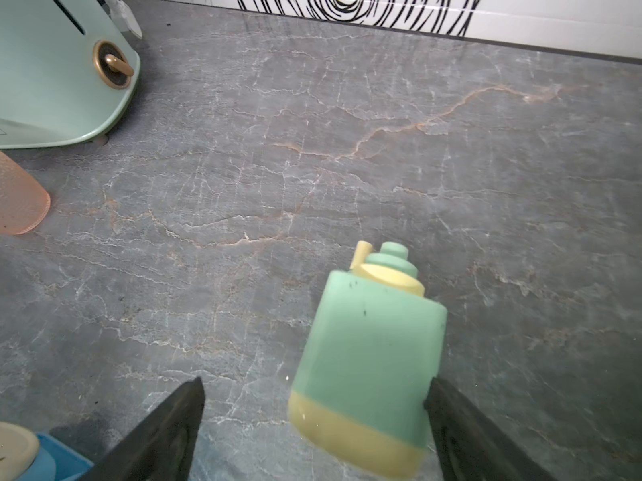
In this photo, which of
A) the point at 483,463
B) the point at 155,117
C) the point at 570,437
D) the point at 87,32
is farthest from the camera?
the point at 155,117

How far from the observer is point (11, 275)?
0.241m

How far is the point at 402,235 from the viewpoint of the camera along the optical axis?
0.207 meters

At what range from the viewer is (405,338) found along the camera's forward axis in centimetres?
10.5

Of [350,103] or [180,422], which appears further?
[350,103]

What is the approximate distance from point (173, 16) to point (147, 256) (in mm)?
342

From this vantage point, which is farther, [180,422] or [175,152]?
[175,152]

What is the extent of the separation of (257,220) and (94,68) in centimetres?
21.1

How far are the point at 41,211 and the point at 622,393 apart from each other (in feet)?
1.533

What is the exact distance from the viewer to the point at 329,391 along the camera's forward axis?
0.330ft

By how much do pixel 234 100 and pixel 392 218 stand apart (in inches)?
8.26

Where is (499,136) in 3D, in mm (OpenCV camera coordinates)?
(151, -82, 230)

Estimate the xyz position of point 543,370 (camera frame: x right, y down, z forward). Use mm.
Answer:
(134, 73, 164)

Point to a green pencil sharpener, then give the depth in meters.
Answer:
(369,358), 0.103 meters

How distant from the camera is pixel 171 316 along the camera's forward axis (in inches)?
8.12

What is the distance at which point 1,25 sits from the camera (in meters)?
0.192

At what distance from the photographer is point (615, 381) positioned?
0.518 ft

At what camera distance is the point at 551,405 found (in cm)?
15.7
